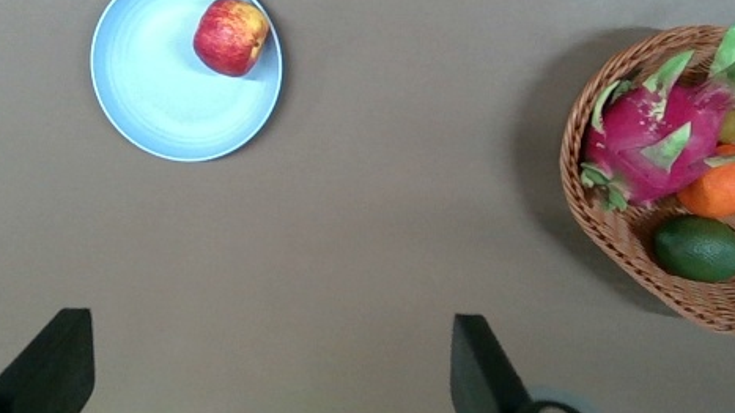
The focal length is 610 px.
| the apple z distance from camera | 22.2 in |
| the apple left-right relation to gripper | left |
